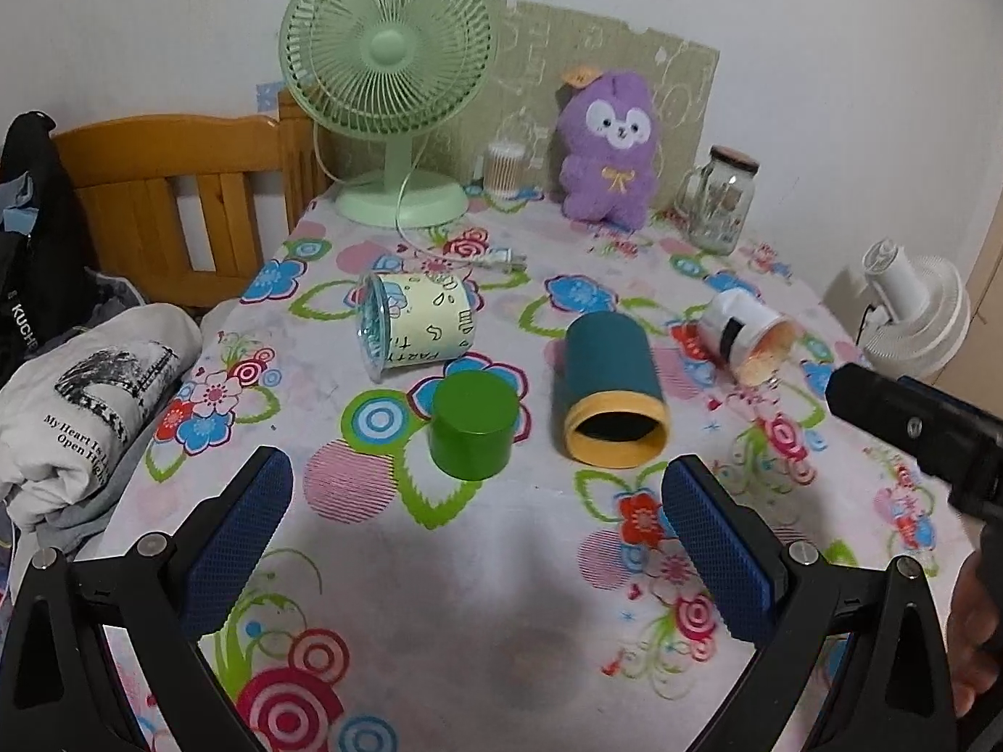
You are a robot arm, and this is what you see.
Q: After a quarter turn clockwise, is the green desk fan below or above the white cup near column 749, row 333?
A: above
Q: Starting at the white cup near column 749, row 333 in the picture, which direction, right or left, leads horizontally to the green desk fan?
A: left
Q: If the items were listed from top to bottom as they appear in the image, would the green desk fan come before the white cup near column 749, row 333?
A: yes
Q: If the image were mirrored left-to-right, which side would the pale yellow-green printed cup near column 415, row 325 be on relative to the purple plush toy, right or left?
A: right
